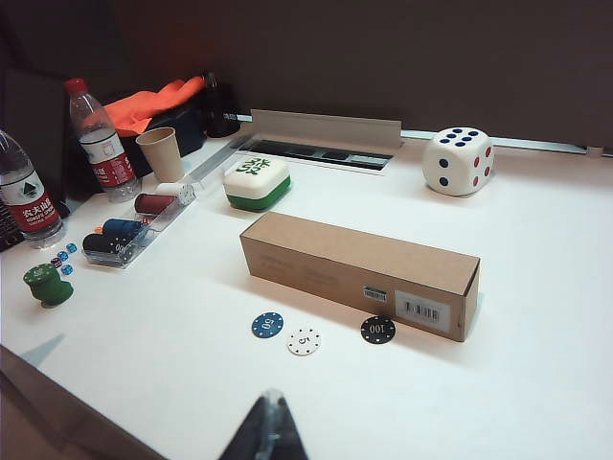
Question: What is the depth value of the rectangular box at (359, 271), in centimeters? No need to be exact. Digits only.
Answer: 49

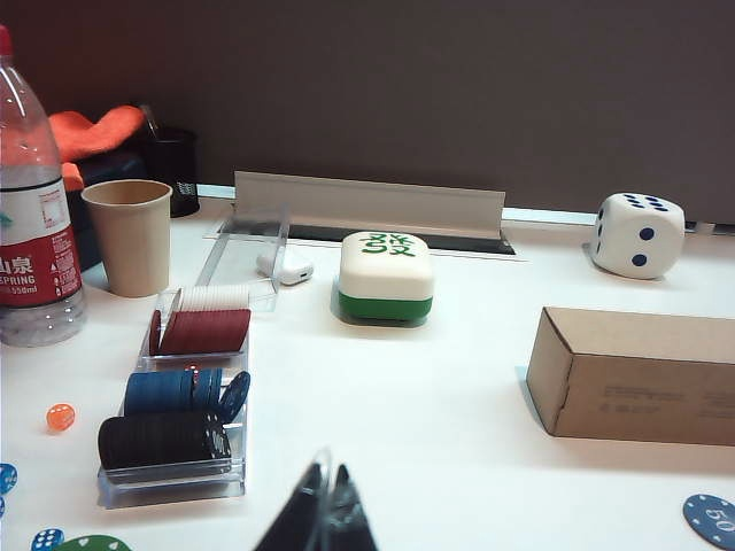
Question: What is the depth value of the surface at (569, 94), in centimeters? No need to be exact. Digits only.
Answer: 68

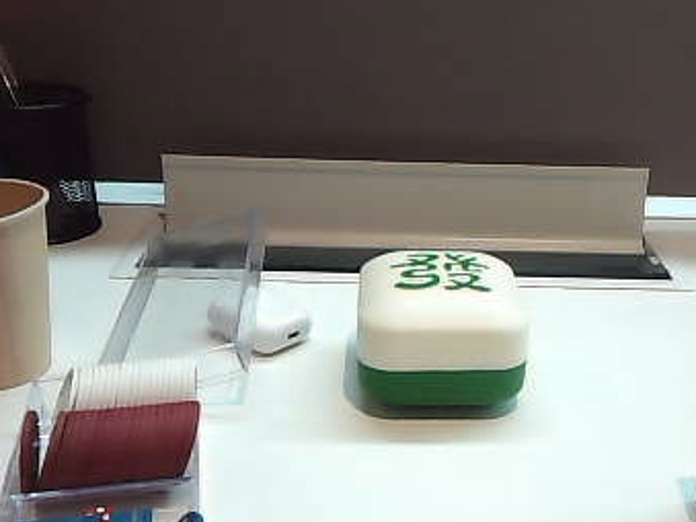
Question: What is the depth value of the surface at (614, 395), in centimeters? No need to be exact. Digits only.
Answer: 48

